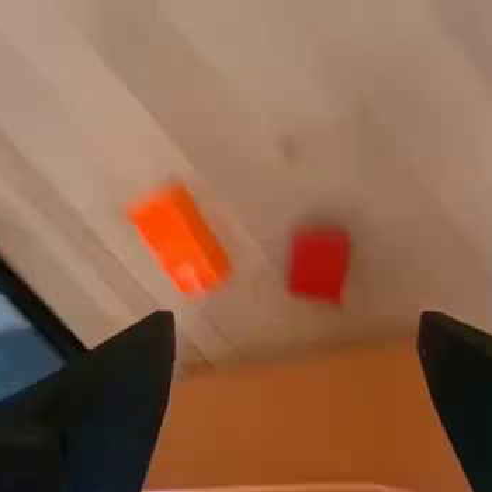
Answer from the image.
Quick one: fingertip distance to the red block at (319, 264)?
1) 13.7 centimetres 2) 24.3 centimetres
1
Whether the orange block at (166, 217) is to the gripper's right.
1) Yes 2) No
2
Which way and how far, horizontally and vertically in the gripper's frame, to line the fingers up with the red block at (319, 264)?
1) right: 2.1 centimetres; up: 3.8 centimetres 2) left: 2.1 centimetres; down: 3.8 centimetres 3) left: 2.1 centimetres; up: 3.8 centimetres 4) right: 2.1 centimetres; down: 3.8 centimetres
4
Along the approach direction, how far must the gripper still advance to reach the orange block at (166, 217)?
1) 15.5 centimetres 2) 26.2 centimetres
1
